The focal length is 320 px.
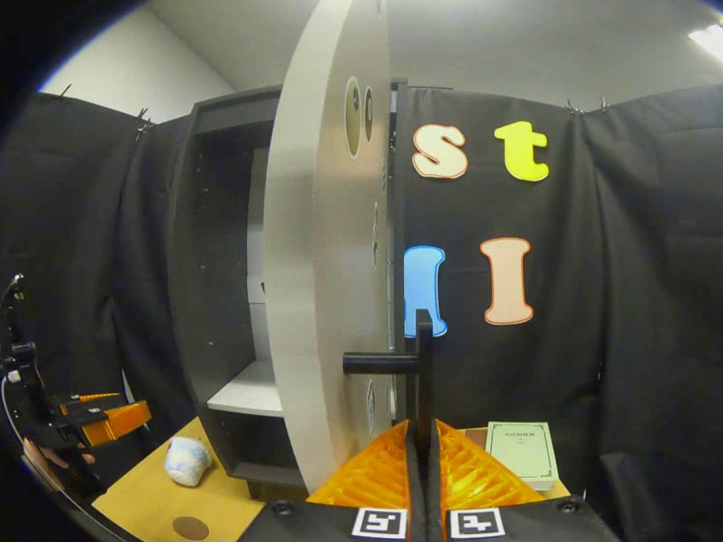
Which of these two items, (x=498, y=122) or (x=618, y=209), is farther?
(x=498, y=122)

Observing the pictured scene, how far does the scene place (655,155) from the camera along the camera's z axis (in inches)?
22.37

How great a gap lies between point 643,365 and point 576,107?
1.254 metres

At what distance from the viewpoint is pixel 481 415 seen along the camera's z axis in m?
0.862

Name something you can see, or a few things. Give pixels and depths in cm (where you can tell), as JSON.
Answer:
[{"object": "door handle", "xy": [418, 365], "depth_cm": 9.9}, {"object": "cabinet door", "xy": [323, 259]}]

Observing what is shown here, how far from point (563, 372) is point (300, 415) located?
1037 millimetres

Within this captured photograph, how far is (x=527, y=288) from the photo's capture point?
0.883 meters

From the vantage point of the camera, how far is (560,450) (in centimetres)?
72.3

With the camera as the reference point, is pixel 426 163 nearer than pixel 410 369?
No

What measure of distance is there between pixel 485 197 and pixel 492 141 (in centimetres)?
27.4

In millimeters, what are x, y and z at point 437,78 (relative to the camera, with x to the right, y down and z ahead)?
(258, -919, 1011)

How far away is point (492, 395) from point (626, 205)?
862 mm

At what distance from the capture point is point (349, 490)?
0.069m

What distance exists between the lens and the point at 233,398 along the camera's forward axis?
420mm

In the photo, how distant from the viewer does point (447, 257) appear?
0.914 m

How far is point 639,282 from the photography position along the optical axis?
0.626 meters

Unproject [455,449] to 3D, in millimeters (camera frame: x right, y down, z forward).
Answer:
(31, 72, 88)

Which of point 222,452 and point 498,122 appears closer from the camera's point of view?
point 222,452
